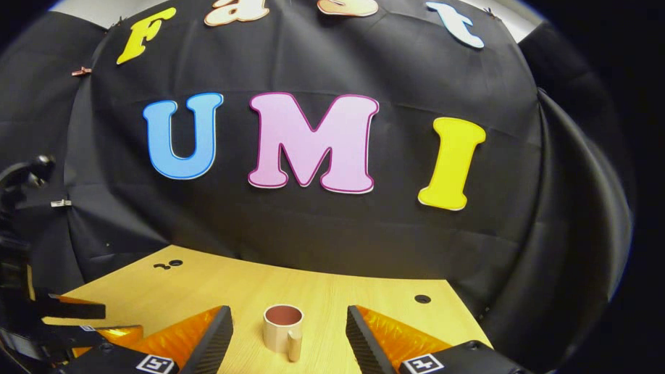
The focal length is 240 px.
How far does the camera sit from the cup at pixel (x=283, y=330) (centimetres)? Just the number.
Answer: 32.1
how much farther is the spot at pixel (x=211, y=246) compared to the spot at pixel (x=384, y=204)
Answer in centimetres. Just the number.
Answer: 10.5
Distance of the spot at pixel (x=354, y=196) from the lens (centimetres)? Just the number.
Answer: 64.9
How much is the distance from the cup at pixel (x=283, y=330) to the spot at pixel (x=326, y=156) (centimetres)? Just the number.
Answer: 48.2
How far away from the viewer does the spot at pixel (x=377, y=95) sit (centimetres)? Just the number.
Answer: 59.9
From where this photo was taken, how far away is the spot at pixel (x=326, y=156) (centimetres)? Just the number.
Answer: 62.9
